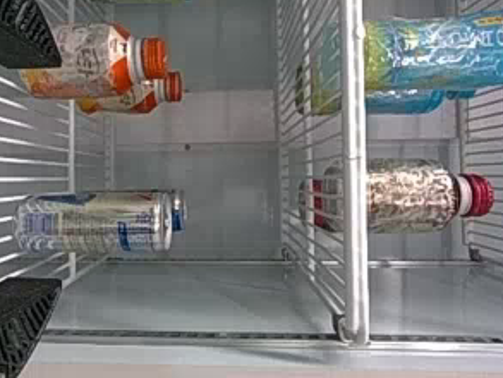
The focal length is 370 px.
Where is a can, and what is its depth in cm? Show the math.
Pixel: (86, 222)
Opposite edges: (93, 193), (93, 253)
Span in pixels = 253 - 193 = 60 px
Physical span ≈ 5.3 cm
Distance from the camera = focal length · physical span / span in pixels = 370 · 5.3 / 60 = 32.7 cm
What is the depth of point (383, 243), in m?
0.601
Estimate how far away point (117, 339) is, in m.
0.306
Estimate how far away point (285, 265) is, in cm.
55.4
